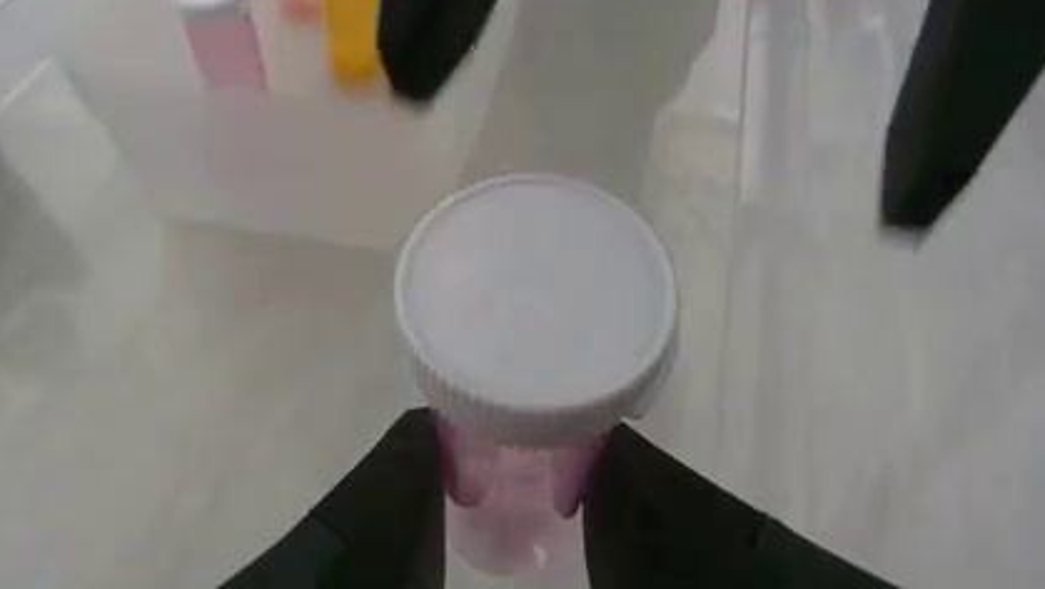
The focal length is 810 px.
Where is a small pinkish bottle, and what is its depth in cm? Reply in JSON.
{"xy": [527, 360], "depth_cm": 7.3}
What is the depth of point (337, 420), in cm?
23.9
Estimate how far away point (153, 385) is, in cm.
24.9
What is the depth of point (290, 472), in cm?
22.9
